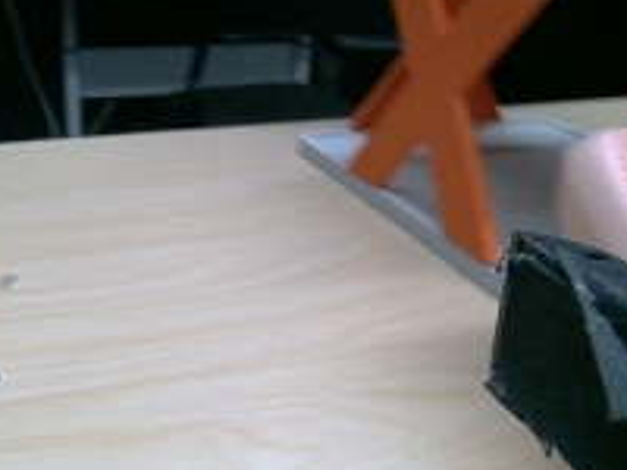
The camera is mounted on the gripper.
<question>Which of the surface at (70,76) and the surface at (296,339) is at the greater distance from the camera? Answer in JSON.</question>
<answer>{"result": "surface at (70,76)"}</answer>
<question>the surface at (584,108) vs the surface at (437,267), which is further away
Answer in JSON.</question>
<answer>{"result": "surface at (584,108)"}</answer>
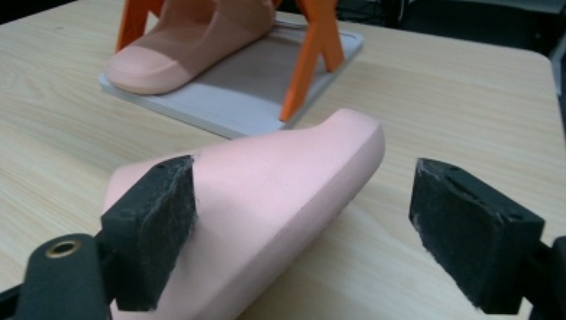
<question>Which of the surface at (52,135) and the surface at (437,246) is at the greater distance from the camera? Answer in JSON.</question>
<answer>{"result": "surface at (52,135)"}</answer>
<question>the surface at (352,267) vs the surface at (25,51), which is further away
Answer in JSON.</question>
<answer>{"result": "surface at (25,51)"}</answer>
